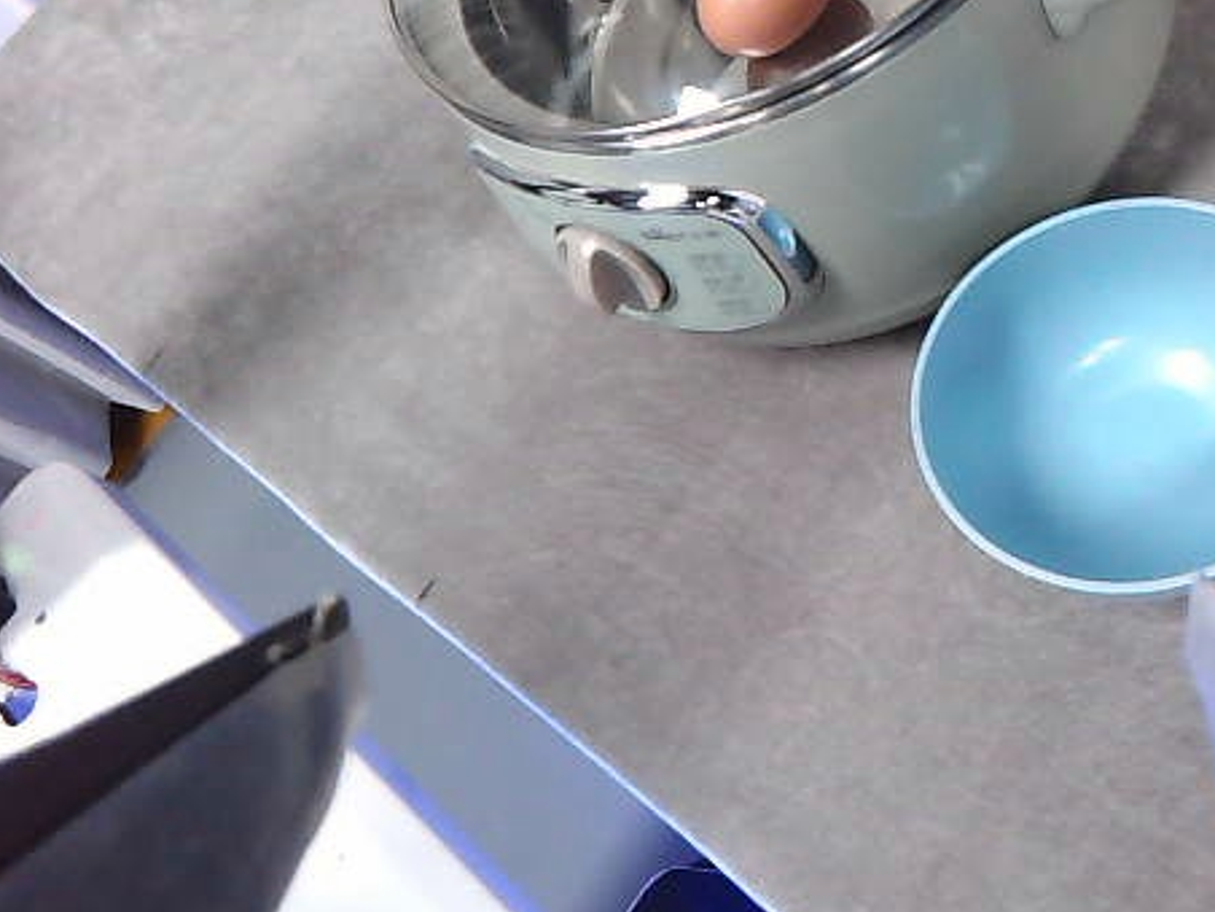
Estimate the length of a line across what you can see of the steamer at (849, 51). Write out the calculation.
Actual size ~ 24.3 cm
Opposite edges: (404, 51), (1165, 51)
Size in pixels = 1165 - 404 = 761 px
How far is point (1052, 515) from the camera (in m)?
0.370
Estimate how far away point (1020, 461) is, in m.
0.380
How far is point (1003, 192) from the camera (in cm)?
37.1
